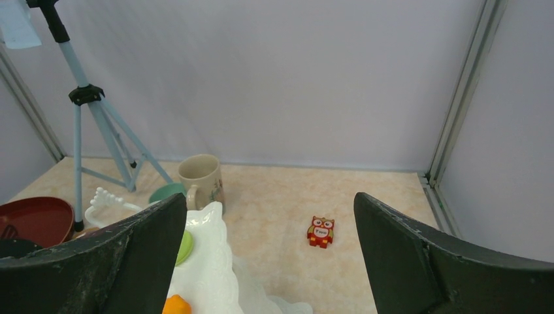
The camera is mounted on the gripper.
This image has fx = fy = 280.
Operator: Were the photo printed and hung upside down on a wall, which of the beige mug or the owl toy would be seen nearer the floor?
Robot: The beige mug.
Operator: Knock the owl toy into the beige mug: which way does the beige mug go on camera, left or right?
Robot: Left.
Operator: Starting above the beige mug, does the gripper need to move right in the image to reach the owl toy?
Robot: Yes.
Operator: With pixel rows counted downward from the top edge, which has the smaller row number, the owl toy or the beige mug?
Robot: The beige mug.
